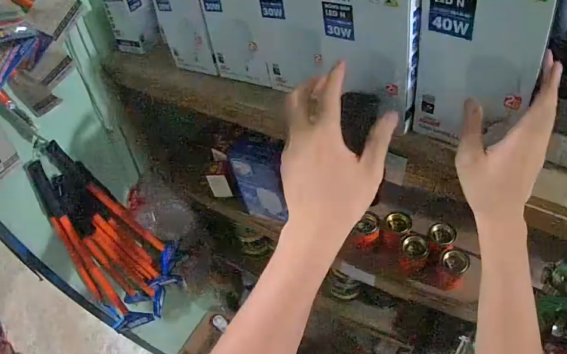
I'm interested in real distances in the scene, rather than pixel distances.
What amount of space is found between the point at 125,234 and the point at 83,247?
0.114 m

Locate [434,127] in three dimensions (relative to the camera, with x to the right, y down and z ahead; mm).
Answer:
(166, -55, 379)

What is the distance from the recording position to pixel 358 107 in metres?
0.366

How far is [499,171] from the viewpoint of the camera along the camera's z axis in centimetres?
28.3

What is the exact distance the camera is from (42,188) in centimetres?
64.9

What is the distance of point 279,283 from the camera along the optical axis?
0.321m

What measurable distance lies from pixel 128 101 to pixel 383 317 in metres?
0.834

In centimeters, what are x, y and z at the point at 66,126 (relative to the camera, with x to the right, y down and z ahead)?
(-50.9, -11.1, 74.1)

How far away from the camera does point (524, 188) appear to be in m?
0.283

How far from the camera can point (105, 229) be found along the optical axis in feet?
2.460

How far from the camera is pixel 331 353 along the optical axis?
1.060 m

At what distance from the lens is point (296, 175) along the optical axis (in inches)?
13.01

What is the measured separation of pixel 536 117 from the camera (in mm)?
255

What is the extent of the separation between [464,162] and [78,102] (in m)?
0.767

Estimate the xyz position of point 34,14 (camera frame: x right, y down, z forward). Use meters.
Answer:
(-0.468, -0.286, 0.506)

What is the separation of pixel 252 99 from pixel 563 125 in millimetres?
495
